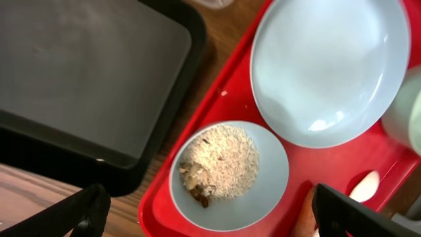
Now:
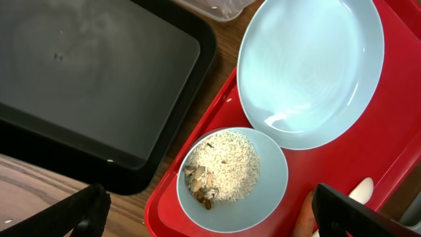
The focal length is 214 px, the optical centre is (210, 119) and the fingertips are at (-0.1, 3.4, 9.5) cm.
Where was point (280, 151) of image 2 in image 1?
[280, 146]
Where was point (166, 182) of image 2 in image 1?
[160, 180]
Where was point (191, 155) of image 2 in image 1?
[186, 151]
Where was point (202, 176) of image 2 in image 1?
[197, 173]
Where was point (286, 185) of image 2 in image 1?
[287, 182]
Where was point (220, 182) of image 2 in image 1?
[217, 179]
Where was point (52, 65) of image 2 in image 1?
[34, 61]
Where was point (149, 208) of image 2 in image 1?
[143, 207]
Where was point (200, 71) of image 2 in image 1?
[191, 63]
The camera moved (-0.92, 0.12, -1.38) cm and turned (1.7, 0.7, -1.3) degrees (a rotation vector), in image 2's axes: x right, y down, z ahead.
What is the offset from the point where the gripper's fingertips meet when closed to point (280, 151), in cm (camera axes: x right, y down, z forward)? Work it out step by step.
Match in image 1: (280, 146)
Lens distortion: small
With the camera's turn undone = (280, 146) rotated by (-1.7, -0.7, 1.3) degrees = (277, 154)
Disparity in x = 277 - 280 = -3 px, too small to triangulate
Depth: about 22.5 cm
Right of the camera = (x - centre x) * depth / focal length = (280 - 210) * 22.5 / 214 = 7.4 cm
Down from the camera = (y - centre y) * depth / focal length = (151 - 119) * 22.5 / 214 = 3.4 cm
Offset = (right, down, depth) - fingertips = (7.4, 3.4, 22.5) - (-0.1, 3.4, 9.5) = (7.5, 0.0, 13.0) cm
Would closing now pinch that exact spot? no
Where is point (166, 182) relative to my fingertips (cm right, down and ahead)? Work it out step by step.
Match in image 1: (160, 180)
Lens distortion: small
With the camera's turn undone = (160, 180) rotated by (-1.7, -0.7, 1.3) degrees = (155, 186)
Disparity in x = 155 - 166 = -11 px
Pixels from centre = 155 - 210 = -55 px
Depth = (focal length * move right - pixels from centre * move ahead) / disparity = (214 * (-0.92) - (-55) * (-1.38)) / (-11) = (-196.88 - 75.9) / (-11) = -272.78 / (-11) = 24.8 cm
Right of the camera = (x - centre x) * depth / focal length = (166 - 210) * 24.8 / 214 = -5.1 cm
Down from the camera = (y - centre y) * depth / focal length = (182 - 119) * 24.8 / 214 = 7.3 cm
Offset = (right, down, depth) - fingertips = (-5.1, 7.3, 24.8) - (-0.1, 3.4, 9.5) = (-5.0, 3.9, 15.3) cm
Would closing now pinch that exact spot? no
